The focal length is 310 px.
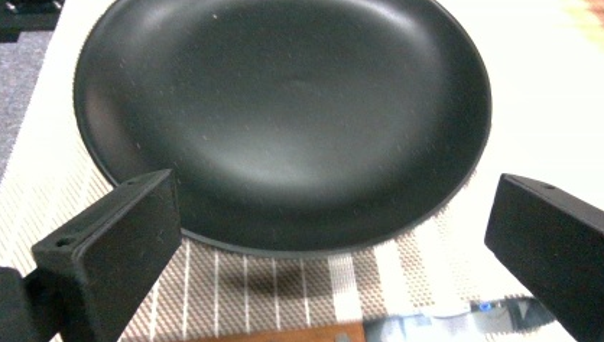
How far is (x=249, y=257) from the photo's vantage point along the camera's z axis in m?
0.141

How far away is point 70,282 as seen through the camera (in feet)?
0.178

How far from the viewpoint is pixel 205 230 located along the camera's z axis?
0.403 feet

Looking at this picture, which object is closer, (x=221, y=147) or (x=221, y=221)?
(x=221, y=221)

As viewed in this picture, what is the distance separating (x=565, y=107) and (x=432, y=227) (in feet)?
0.437

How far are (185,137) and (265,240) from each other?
7.2 centimetres

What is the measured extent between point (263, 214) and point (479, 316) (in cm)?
10.5

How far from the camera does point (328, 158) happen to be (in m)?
0.160

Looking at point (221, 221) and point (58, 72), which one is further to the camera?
point (58, 72)

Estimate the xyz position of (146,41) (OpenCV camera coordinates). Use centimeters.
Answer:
(-9.1, -7.6, 18.2)

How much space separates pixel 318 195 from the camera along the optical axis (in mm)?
149

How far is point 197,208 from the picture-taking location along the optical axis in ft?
0.439

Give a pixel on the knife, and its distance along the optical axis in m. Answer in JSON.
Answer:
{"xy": [402, 331], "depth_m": 0.131}

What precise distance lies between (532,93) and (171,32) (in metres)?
0.233

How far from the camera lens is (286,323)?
5.11 inches

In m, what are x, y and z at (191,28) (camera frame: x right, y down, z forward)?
(-0.069, -0.089, 0.193)

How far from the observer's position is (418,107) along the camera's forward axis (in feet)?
0.575

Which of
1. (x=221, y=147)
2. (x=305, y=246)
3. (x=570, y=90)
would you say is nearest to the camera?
(x=305, y=246)

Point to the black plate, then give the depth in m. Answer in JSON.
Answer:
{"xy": [286, 116], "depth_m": 0.171}
